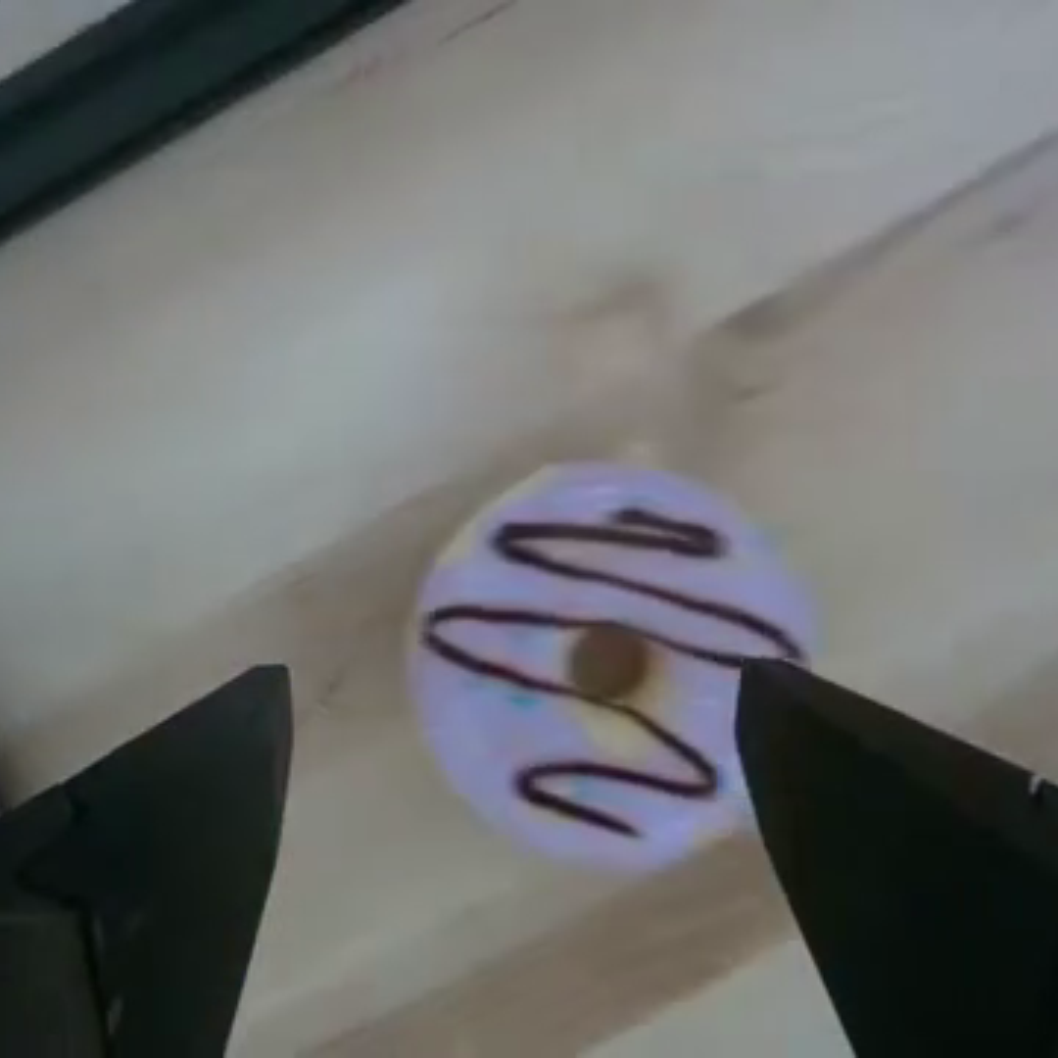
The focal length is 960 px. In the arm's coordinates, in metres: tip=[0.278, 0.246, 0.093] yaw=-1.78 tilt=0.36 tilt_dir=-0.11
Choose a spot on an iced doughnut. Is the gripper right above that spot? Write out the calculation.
Iced doughnut: at (609, 686)
Going straight down, the gripper lands at: (510, 642)
Offset right in the picture ≈ 0.020 m
Offset up in the picture ≈ -0.009 m
Picture right, in the arm's axes = (cos(yaw), sin(yaw)) = (cos(-1.78), sin(-1.78)) = (-0.208, -0.978)
Picture up, in the arm's axes = (-sin(yaw), cos(yaw)) = (0.978, -0.208)
Move = offset right · picture right + offset up · picture up = 0.020 · (-0.208, -0.978) + (-0.009) · (0.978, -0.208) = (-0.013, -0.018) m
New position = tip + move = (0.278, 0.246) + (-0.013, -0.018) = (0.265, 0.228) m
Distance to move = √((-0.013)² + (-0.018)²) = 0.022 m
Lined up (within 0.02 m)? 0.022 ≥ 0.02, so no
